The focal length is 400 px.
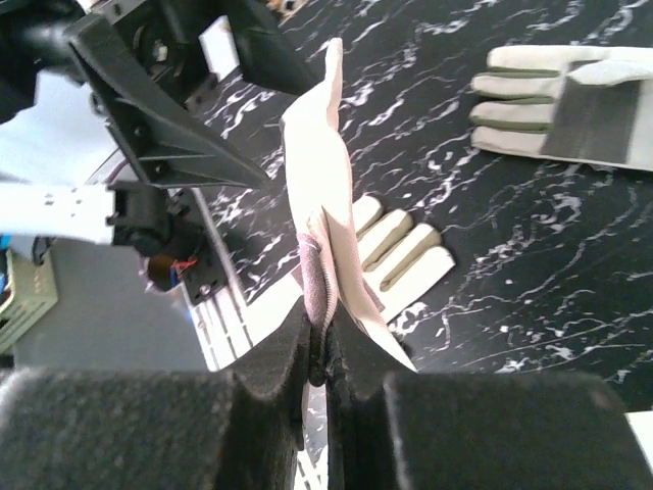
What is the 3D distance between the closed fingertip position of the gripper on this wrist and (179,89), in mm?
199

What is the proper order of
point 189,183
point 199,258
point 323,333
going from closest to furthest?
1. point 323,333
2. point 189,183
3. point 199,258

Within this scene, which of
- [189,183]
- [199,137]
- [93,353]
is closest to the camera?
[199,137]

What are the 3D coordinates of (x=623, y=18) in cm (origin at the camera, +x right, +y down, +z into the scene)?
(32.4, -25.2, 43.4)

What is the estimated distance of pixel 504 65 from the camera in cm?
46.6

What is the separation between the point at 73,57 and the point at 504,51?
0.457m

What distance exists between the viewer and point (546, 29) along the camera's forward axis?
18.48 inches

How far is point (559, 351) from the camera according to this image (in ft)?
1.242

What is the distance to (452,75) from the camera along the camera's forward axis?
1.668ft

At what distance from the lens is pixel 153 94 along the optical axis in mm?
212

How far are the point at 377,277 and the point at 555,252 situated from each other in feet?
0.616

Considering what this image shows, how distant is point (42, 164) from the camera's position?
73.8cm

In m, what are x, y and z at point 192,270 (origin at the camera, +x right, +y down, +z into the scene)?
(-0.206, 0.031, 0.611)

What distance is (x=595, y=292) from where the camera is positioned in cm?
37.9

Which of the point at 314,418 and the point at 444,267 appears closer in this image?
the point at 314,418

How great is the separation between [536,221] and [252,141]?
1.398 feet

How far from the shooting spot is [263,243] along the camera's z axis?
0.571 metres

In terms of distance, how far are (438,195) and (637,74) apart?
0.221 metres

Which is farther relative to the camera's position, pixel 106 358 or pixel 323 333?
pixel 106 358

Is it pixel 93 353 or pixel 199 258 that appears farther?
pixel 93 353

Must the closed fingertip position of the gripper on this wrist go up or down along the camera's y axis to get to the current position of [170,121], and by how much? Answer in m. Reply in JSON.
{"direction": "up", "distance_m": 0.089}

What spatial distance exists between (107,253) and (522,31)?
0.733 meters

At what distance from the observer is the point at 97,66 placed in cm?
19.0

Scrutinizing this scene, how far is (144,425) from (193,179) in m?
0.246

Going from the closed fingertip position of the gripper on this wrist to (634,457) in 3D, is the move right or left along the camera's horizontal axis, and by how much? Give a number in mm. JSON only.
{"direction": "right", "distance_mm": 26}

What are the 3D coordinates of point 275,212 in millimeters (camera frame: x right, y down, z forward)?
(-73, -52, 576)

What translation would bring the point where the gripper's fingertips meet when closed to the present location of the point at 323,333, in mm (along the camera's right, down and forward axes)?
(2, 3, -42)
